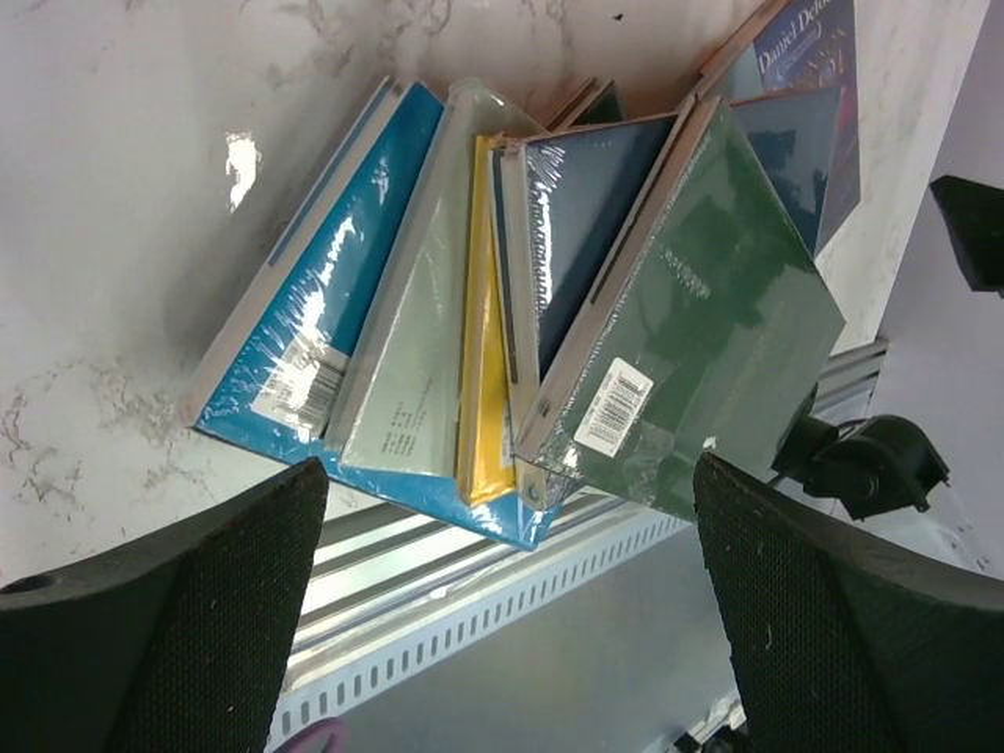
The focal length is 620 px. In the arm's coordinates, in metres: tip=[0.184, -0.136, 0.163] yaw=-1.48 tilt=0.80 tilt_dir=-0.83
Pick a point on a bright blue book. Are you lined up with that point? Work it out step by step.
Bright blue book: pixel (270, 375)
Where the gripper would land if it went straight down: (315, 332)
Offset right in the image: about -0.019 m
Offset up in the image: about -0.012 m
Image right, in the arm's axes = (cos(yaw), sin(yaw)) = (cos(-1.48), sin(-1.48)) = (0.091, -0.996)
Image up, in the arm's axes = (-sin(yaw), cos(yaw)) = (0.996, 0.091)
Move = offset right * image right + offset up * image up = -0.019 * (0.091, -0.996) + (-0.012) * (0.996, 0.091) = (-0.014, 0.018) m
Goal = tip + move = (0.184, -0.136) + (-0.014, 0.018) = (0.170, -0.118) m
Distance to move = sqrt((-0.014)^2 + 0.018^2) = 0.023 m
Lined up (within 0.02 m)? 0.023 >= 0.02, so no
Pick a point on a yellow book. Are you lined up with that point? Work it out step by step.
Yellow book: pixel (487, 474)
Where the gripper would land if it went straight down: (315, 332)
Offset right in the image: about 0.052 m
Offset up in the image: about -0.067 m
Image right, in the arm's axes = (cos(yaw), sin(yaw)) = (cos(-1.48), sin(-1.48)) = (0.091, -0.996)
Image up, in the arm's axes = (-sin(yaw), cos(yaw)) = (0.996, 0.091)
Move = offset right * image right + offset up * image up = 0.052 * (0.091, -0.996) + (-0.067) * (0.996, 0.091) = (-0.062, -0.058) m
Goal = tip + move = (0.184, -0.136) + (-0.062, -0.058) = (0.122, -0.194) m
Distance to move = sqrt((-0.062)^2 + (-0.058)^2) = 0.085 m
Lined up (within 0.02 m)? 0.085 >= 0.02, so no
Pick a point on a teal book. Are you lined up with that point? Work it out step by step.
Teal book: pixel (695, 349)
Where the gripper would land if it went straight down: (315, 332)
Offset right in the image: about 0.137 m
Offset up in the image: about -0.019 m
Image right, in the arm's axes = (cos(yaw), sin(yaw)) = (cos(-1.48), sin(-1.48)) = (0.091, -0.996)
Image up, in the arm's axes = (-sin(yaw), cos(yaw)) = (0.996, 0.091)
Move = offset right * image right + offset up * image up = 0.137 * (0.091, -0.996) + (-0.019) * (0.996, 0.091) = (-0.006, -0.138) m
Goal = tip + move = (0.184, -0.136) + (-0.006, -0.138) = (0.178, -0.274) m
Distance to move = sqrt((-0.006)^2 + (-0.138)^2) = 0.138 m
Lined up (within 0.02 m)? 0.138 >= 0.02, so no
